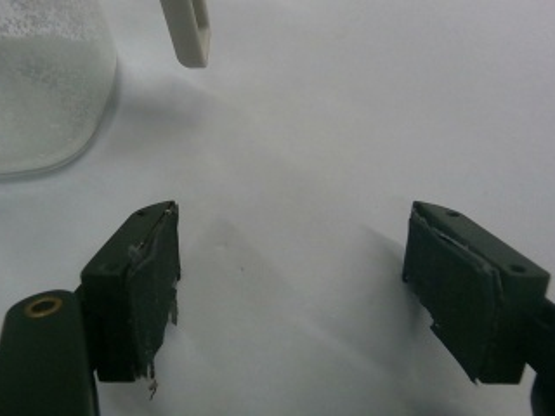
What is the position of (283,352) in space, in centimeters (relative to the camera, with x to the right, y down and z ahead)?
(0.1, 3.7, 9.7)

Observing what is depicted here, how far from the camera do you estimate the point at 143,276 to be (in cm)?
6.7

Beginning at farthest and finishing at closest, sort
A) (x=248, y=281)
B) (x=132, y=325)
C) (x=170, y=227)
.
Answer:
(x=248, y=281), (x=170, y=227), (x=132, y=325)

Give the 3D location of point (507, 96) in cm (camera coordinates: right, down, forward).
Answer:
(8.9, -4.3, 14.9)

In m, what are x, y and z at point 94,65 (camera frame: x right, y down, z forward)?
(-0.073, -0.057, 0.146)

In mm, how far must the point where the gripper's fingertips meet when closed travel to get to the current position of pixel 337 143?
39

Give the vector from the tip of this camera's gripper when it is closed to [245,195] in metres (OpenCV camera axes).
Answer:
(-0.014, -0.011, 0.008)

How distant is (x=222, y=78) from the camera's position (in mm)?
147

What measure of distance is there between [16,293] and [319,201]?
92 millimetres

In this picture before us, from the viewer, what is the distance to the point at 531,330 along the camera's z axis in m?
0.062

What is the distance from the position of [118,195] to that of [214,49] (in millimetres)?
76

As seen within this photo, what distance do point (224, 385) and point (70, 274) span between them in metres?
0.054

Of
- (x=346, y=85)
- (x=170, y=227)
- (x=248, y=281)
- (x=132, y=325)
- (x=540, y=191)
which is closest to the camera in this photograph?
(x=132, y=325)

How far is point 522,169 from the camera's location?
13.1cm

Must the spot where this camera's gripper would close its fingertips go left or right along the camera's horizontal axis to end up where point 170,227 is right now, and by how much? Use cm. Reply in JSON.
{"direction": "left", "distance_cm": 2.8}

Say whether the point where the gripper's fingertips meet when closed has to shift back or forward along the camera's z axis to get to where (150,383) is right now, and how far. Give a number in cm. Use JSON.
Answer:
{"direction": "back", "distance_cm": 2.4}

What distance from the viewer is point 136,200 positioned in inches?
4.62

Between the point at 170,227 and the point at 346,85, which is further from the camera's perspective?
the point at 346,85

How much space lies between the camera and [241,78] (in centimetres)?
14.7

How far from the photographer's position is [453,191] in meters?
0.125

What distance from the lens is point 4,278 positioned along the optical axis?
4.06 inches

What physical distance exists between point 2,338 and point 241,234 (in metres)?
0.068

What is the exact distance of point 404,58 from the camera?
0.516 ft

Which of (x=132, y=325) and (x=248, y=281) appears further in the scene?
(x=248, y=281)

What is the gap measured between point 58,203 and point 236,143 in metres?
0.061

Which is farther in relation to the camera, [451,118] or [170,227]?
[451,118]
